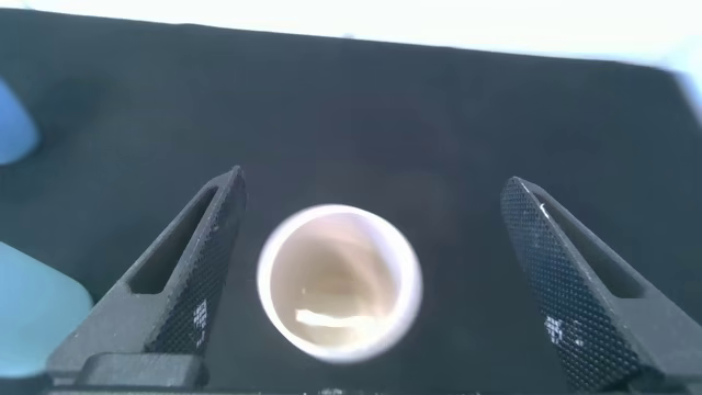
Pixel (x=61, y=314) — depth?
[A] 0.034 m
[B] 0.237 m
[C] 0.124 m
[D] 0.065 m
[B] 0.237 m
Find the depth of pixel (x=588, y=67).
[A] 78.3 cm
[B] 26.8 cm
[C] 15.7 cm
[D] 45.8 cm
[D] 45.8 cm
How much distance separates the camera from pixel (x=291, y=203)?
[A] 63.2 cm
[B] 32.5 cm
[B] 32.5 cm
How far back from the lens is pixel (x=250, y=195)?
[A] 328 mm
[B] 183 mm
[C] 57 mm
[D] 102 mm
[A] 328 mm
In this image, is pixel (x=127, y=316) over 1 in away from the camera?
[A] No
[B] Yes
[B] Yes
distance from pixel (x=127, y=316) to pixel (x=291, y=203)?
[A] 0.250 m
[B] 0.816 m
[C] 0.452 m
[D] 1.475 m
[A] 0.250 m
